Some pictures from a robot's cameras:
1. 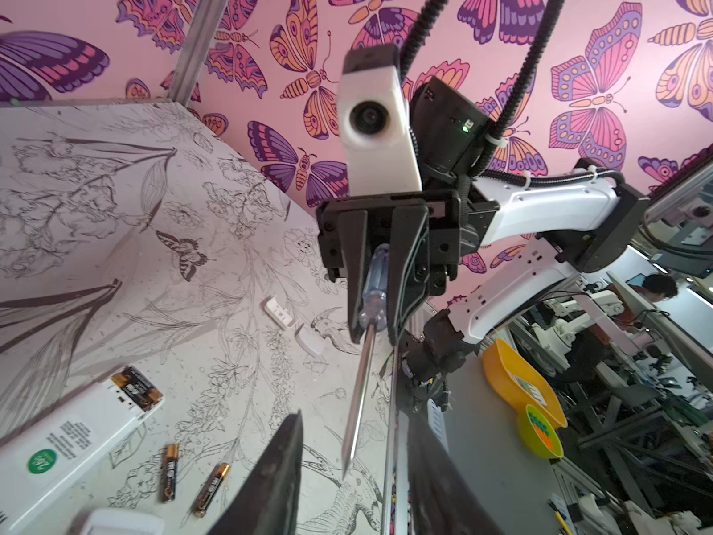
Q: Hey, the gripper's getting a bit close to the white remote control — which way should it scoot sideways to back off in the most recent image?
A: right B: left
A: A: right
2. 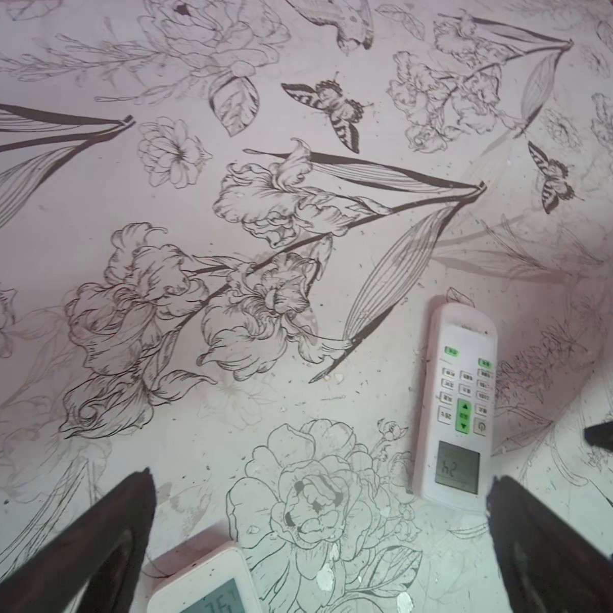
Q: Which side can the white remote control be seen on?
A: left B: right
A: B: right
